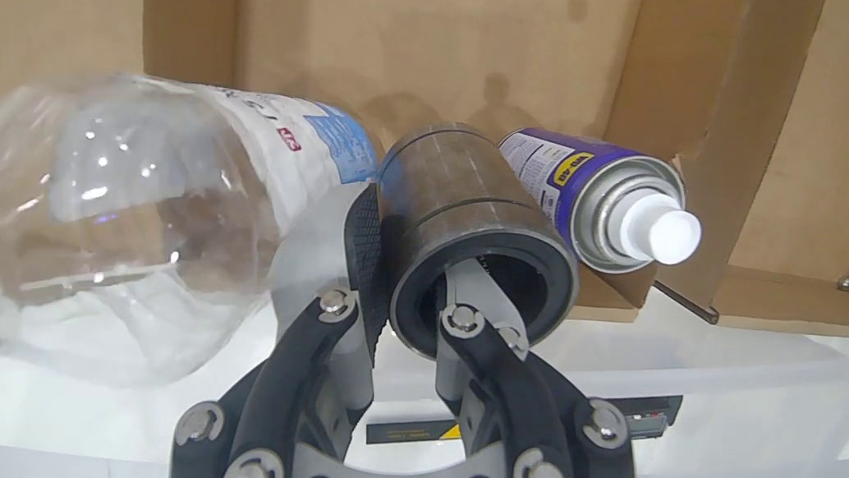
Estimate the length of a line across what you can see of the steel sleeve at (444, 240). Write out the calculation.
Actual span: about 5.1 cm
Edge pixels: (381, 252), (550, 222)
Apparent span = sqrt((550 - 381)^2 + (252 - 222)^2) = 172 px
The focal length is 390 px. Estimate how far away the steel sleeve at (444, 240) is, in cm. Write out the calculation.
Distance from the camera = focal length * actual span / apparent span = 390 * 5.1 / 172 = 11.6 cm
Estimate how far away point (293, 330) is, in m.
0.09
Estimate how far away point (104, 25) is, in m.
0.13
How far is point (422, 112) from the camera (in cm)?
20.8
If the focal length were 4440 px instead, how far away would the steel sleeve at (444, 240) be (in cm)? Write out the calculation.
Distance from the camera = focal length * actual span / apparent span = 4440 * 5.1 / 172 = 131.7 cm
